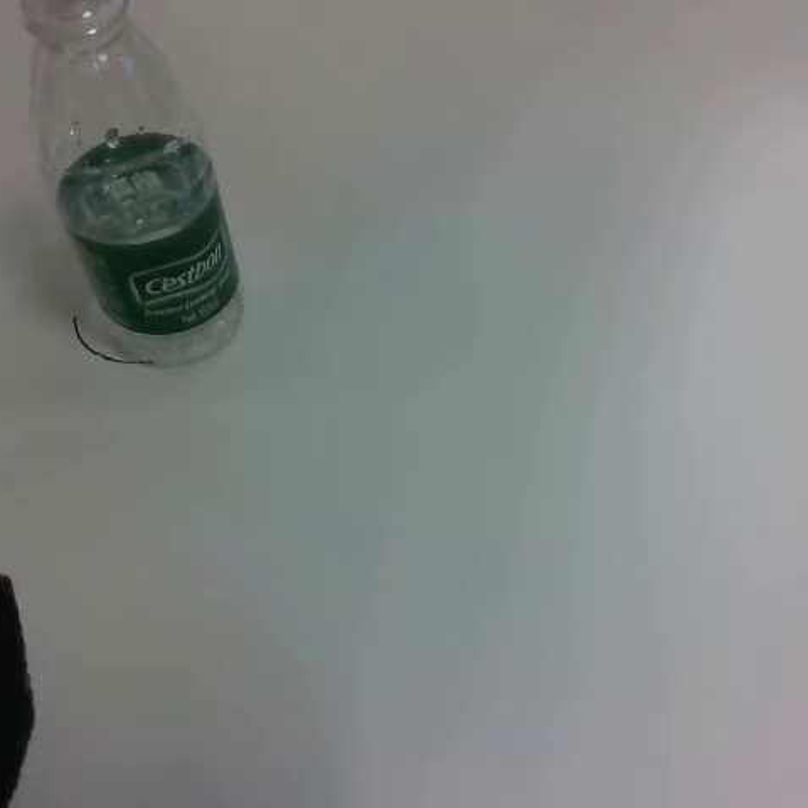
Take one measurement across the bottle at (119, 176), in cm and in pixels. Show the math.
Physical size ≈ 5.5 cm
Endpoints: (54, 194), (205, 154)
Size in pixels = sqrt((205 - 54)^2 + (194 - 154)^2) = 156 px
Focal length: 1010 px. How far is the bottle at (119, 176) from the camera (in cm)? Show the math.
Distance = focal length * physical size / size in pixels = 1010 * 5.5 / 156 = 35.6 cm
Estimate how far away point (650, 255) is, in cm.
47.9
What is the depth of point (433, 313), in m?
0.458
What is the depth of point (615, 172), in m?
0.514
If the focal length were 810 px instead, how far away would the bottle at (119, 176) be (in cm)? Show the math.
Distance = focal length * physical size / size in pixels = 810 * 5.5 / 156 = 28.6 cm
